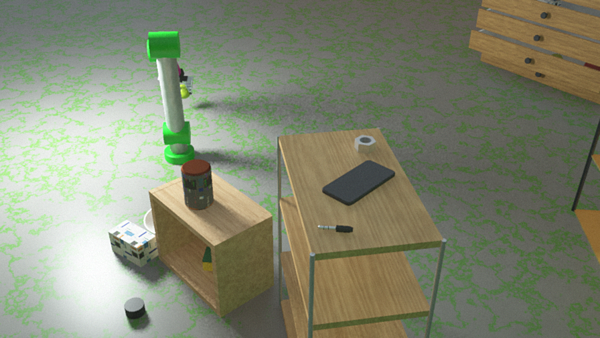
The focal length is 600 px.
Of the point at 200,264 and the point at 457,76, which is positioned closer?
the point at 200,264

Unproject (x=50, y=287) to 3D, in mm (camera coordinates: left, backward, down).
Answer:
(669, -1599, 317)

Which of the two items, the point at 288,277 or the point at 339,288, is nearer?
the point at 339,288

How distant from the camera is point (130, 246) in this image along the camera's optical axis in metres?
1.650

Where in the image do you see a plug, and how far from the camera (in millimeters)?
(337, 228), 999 millimeters

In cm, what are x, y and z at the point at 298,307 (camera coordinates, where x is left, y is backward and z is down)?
(0.2, -130.3, 30.2)

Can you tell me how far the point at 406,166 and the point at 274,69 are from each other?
99.6cm

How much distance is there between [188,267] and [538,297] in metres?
0.946

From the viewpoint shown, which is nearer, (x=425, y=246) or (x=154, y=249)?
(x=425, y=246)

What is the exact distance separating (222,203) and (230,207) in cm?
2.7

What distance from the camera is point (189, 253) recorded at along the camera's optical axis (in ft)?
5.562

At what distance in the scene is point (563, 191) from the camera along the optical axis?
200.0 centimetres

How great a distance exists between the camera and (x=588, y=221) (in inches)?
72.93

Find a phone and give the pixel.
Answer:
(358,182)

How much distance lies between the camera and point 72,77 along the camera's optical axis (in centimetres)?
274.7

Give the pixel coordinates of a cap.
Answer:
[134, 308]

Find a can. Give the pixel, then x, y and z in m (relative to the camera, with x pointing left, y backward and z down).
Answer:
(197, 184), at (0.250, -1.457, 0.038)

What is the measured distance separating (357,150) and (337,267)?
0.241 m

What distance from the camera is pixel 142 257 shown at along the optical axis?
166.1 centimetres

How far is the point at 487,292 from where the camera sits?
62.88 inches

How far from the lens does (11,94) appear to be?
8.490ft
